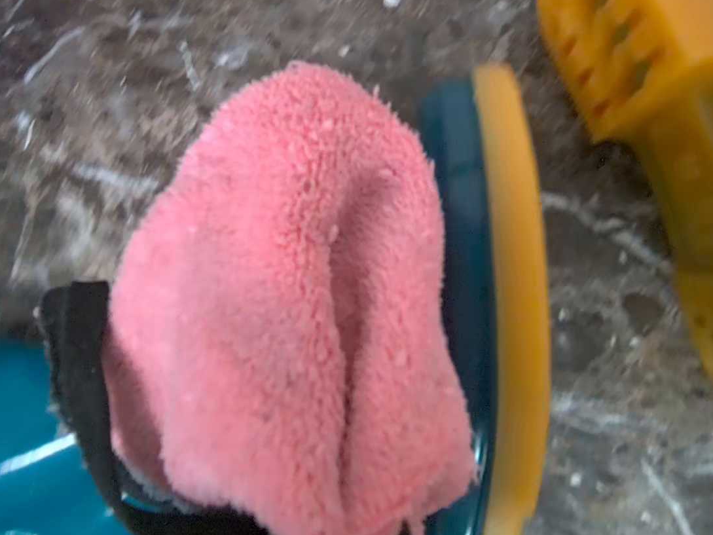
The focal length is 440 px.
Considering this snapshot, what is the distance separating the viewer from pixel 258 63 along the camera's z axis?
8.20 inches

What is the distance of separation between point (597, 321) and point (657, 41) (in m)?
0.102

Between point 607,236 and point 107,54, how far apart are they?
25.5cm

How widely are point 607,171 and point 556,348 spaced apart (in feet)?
0.244

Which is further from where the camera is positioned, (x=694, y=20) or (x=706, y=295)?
(x=706, y=295)

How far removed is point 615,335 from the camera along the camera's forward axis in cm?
19.0

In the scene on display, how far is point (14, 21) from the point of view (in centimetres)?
22.3

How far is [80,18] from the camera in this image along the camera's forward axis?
21.9 centimetres

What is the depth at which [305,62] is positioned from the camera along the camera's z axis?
206mm

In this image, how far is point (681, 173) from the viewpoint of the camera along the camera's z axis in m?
0.158

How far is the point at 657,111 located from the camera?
0.517ft

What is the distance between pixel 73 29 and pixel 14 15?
0.038 m

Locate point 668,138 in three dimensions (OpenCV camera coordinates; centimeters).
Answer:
(11.1, -4.3, 15.9)

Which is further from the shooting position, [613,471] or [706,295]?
[613,471]

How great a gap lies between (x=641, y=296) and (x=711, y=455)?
2.48 inches

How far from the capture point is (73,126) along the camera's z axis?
8.61 inches

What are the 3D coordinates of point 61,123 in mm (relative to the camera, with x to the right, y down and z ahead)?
(-154, -71, 219)

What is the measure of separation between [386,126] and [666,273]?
157 millimetres

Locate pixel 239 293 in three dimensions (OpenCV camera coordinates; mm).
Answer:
(-23, 4, 85)

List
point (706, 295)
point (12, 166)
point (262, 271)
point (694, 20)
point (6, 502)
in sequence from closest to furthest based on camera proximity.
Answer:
1. point (262, 271)
2. point (694, 20)
3. point (706, 295)
4. point (6, 502)
5. point (12, 166)

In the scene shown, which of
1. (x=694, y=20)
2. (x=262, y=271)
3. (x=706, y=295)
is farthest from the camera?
(x=706, y=295)

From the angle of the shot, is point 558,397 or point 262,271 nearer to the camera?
point 262,271

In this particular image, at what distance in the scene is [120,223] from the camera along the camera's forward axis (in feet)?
0.706
